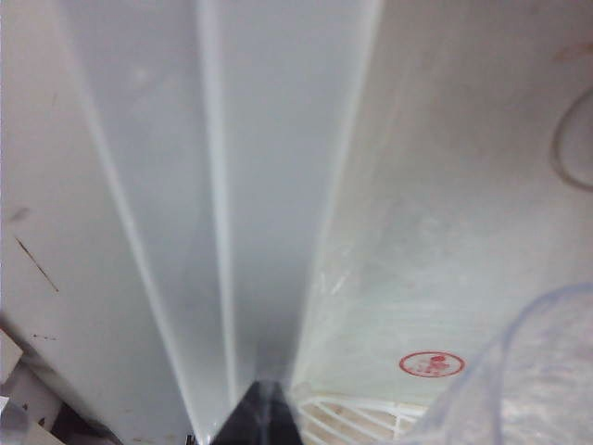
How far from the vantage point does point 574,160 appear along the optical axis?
97 mm

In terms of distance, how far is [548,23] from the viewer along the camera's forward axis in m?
0.072

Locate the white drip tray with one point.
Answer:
[352, 418]

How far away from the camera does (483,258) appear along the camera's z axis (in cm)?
12.7

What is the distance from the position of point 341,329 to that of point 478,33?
0.121m

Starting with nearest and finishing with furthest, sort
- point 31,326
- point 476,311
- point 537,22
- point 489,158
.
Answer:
point 537,22 < point 489,158 < point 476,311 < point 31,326

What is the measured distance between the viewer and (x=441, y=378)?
18.7cm

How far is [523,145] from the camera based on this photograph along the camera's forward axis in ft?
0.312

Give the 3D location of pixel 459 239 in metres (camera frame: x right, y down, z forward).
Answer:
(0.045, 0.005, 0.122)

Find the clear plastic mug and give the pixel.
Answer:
[528, 372]

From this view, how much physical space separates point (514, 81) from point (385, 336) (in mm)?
111

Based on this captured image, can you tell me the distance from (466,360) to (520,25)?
13.8 centimetres

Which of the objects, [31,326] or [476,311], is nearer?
[476,311]

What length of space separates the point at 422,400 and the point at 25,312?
0.647 ft

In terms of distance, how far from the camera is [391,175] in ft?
0.325

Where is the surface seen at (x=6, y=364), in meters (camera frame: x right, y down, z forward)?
(-0.157, 0.074, 0.221)

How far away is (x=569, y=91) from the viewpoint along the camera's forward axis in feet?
0.262

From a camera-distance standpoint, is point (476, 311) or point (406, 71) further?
point (476, 311)

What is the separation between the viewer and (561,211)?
11.2 centimetres
